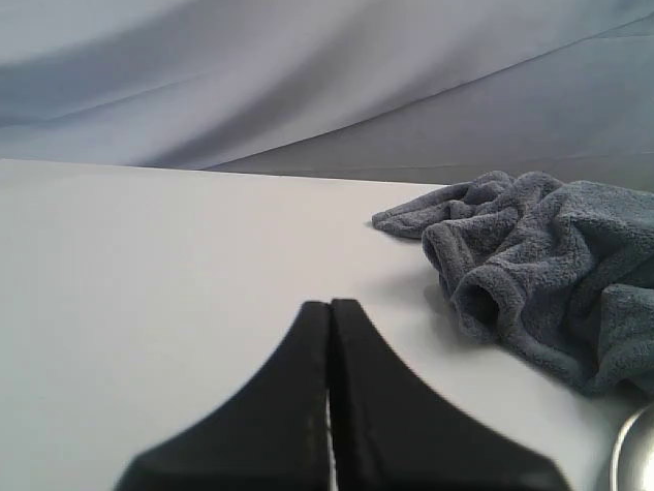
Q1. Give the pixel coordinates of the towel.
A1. [543, 271]

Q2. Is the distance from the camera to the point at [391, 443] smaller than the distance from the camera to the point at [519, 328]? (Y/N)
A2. Y.

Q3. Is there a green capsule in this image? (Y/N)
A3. N.

